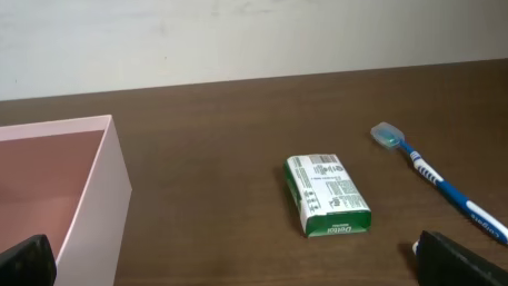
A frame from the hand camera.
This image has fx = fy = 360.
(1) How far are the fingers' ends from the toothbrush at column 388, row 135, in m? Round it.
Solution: 0.38 metres.
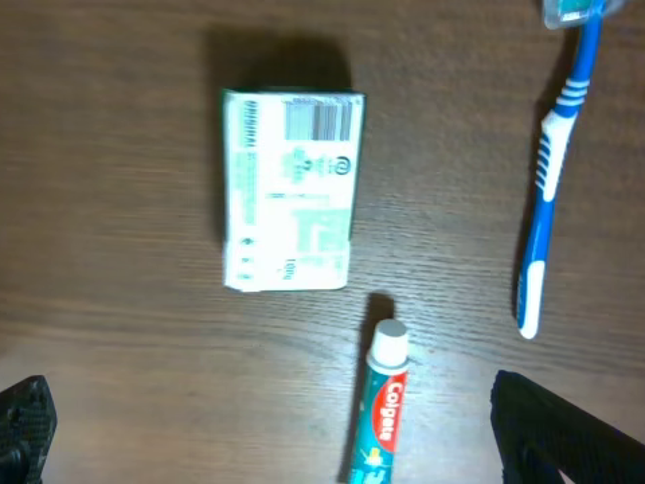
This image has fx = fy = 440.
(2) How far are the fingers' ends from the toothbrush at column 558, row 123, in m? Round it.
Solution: 0.18 metres.
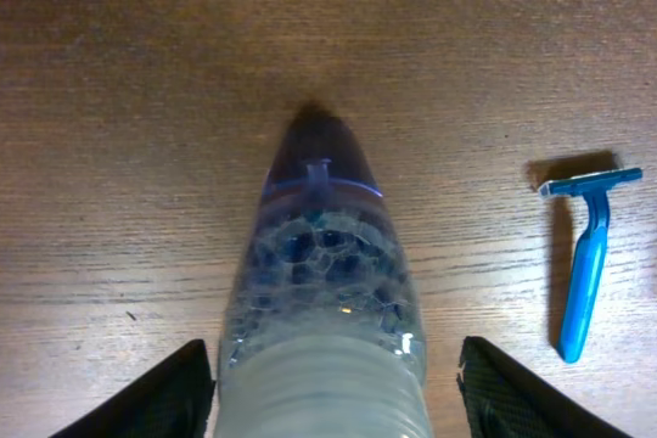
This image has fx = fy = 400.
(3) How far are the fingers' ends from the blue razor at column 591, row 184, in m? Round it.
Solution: 0.15 metres.
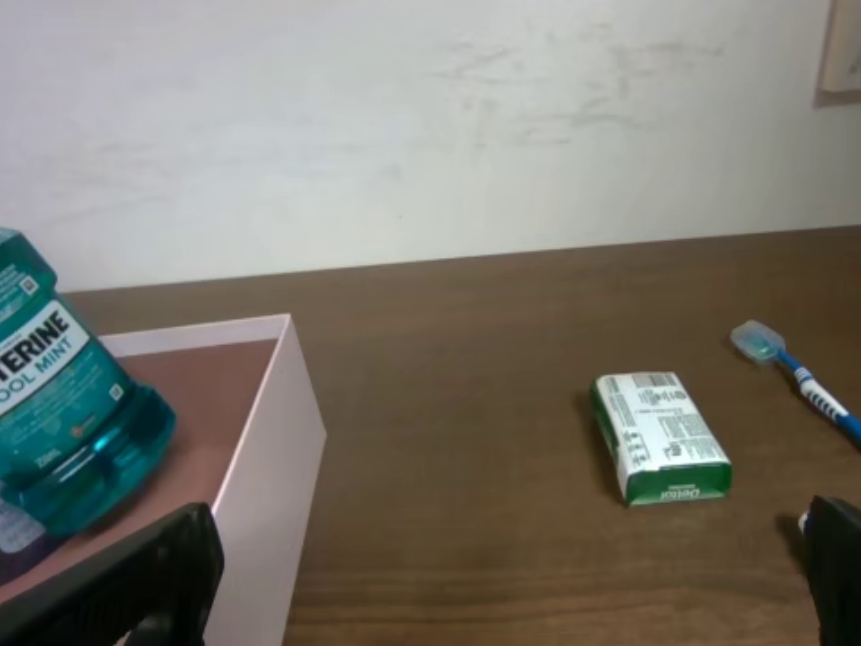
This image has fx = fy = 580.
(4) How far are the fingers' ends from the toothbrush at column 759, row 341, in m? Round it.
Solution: 0.38 metres.
